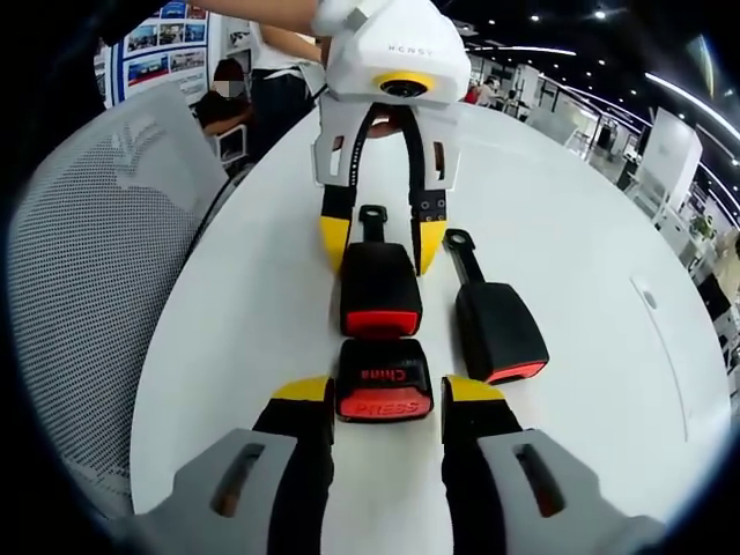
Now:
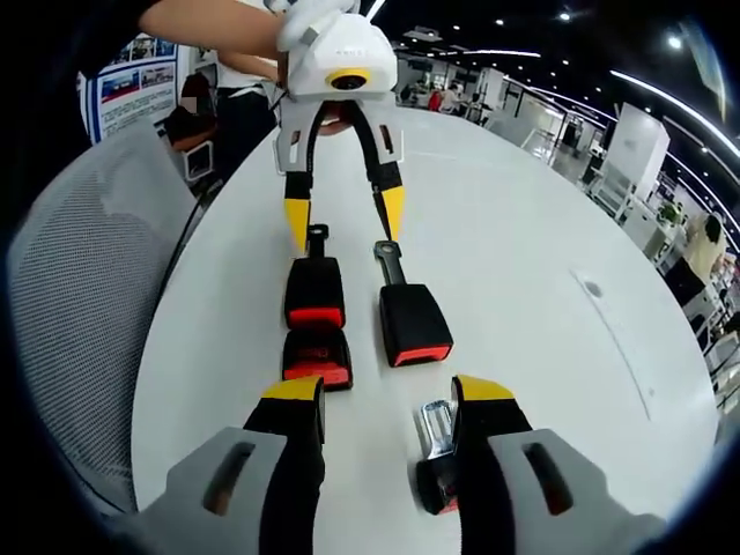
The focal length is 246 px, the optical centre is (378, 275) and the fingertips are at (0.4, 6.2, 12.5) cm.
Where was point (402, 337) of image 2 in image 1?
[494, 350]
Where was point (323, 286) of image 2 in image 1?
[387, 281]
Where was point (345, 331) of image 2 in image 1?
[421, 343]
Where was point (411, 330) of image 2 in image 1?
[502, 342]
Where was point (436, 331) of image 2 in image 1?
[532, 344]
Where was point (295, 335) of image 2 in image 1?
[357, 349]
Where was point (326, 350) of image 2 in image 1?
[402, 373]
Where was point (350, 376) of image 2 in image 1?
[432, 404]
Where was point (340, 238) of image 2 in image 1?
[400, 227]
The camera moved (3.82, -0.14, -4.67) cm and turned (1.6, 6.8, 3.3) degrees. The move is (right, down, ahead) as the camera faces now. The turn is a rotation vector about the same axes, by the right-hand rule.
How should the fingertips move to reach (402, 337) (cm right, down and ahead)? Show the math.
Same point in image 1: (494, 350)
Lens distortion: too large to triangulate
Estimated depth: about 18.2 cm
Right of the camera: about 1.9 cm
Down from the camera: about 4.7 cm
From the fingertips = (right, down, depth) - fingertips = (1.9, 4.7, 18.2) - (0.4, 6.2, 12.5) = (1.5, -1.5, 5.7) cm
Would the fingertips close on that exact spot? no
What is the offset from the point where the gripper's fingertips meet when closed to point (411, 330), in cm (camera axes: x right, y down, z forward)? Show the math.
Same point in image 1: (502, 342)
Lens distortion: too large to triangulate
Estimated depth: about 18.7 cm
Right of the camera = (x - centre x) * depth / focal length = (411 - 378) * 18.7 / 246 = 2.5 cm
Down from the camera = (y - centre y) * depth / focal length = (330 - 275) * 18.7 / 246 = 4.2 cm
From the fingertips = (right, down, depth) - fingertips = (2.5, 4.2, 18.7) - (0.4, 6.2, 12.5) = (2.1, -2.0, 6.2) cm
Would the fingertips close on that exact spot? no
